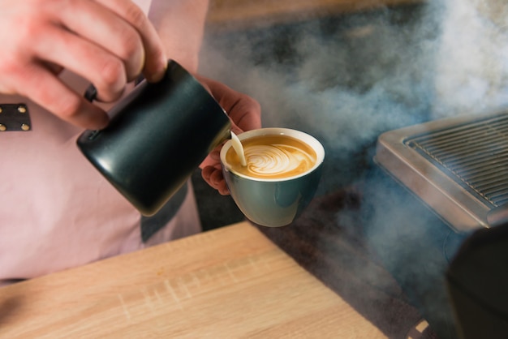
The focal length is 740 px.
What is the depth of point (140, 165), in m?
0.57
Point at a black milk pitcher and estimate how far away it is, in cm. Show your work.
Location: (157, 139)
Edge pixels: (111, 182), (207, 92)
Size in pixels = sqrt((207 - 111)^2 + (182 - 92)^2) = 132 px
Actual size: about 10.4 cm
Depth = focal length * actual size / size in pixels = 740 * 10.4 / 132 = 58.3 cm
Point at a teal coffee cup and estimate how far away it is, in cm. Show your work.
Location: (273, 173)
Edge pixels: (238, 206), (313, 137)
Size in pixels = sqrt((313 - 238)^2 + (206 - 137)^2) = 102 px
Actual size: about 9.4 cm
Depth = focal length * actual size / size in pixels = 740 * 9.4 / 102 = 68.2 cm
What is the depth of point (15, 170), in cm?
82.8
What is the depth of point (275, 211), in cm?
65.9
